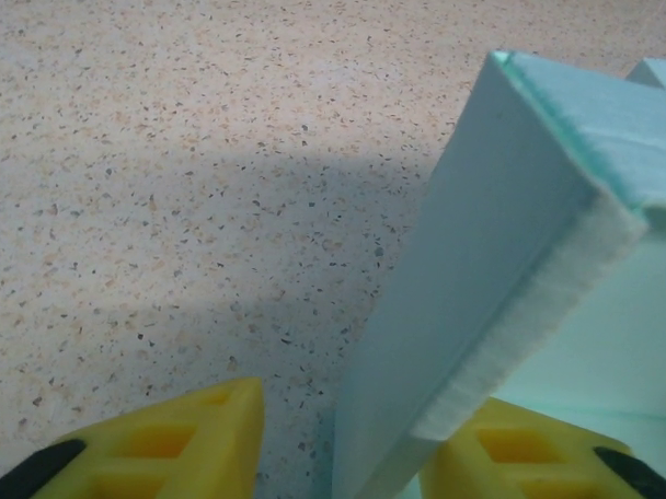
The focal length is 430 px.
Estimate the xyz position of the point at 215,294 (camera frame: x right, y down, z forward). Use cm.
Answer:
(-4.7, 1.8, 17.1)

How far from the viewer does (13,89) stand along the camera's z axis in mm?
217

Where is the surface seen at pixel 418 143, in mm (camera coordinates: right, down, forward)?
(47, -58, 234)

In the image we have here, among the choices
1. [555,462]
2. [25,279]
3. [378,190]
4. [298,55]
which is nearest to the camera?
[555,462]

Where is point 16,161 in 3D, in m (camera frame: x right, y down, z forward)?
(-0.145, -0.040, 0.192)

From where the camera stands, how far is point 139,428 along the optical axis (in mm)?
69

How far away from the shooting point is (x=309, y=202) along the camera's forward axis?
0.202 m

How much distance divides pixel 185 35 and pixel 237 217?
14.4cm

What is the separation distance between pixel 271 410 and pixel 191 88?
17.9 centimetres

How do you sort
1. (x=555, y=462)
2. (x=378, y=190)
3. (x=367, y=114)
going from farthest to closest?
(x=367, y=114) > (x=378, y=190) > (x=555, y=462)

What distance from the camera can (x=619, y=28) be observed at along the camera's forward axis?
0.342m

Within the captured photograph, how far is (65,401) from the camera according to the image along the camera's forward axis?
14.2 centimetres

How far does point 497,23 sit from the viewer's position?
320 mm

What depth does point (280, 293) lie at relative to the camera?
0.573ft

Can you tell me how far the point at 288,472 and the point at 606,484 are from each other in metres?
0.107

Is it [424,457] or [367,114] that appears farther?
[367,114]

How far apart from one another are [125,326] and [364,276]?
0.096 meters

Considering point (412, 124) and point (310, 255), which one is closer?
point (310, 255)

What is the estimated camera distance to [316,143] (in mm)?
224

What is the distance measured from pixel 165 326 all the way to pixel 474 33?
0.290 meters

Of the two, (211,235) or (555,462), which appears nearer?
(555,462)

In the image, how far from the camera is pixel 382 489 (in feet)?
0.294

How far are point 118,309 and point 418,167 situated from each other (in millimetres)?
156
